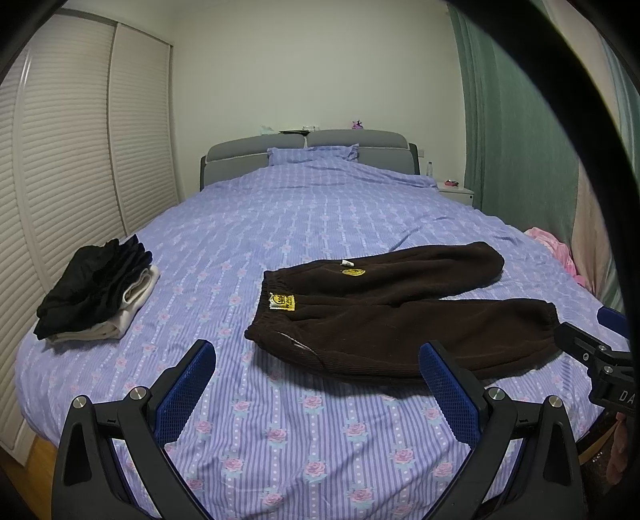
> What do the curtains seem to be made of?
fabric
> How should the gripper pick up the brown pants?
pinch the fabric and lift
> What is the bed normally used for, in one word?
sleeping
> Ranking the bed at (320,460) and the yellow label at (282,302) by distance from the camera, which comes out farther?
The yellow label.
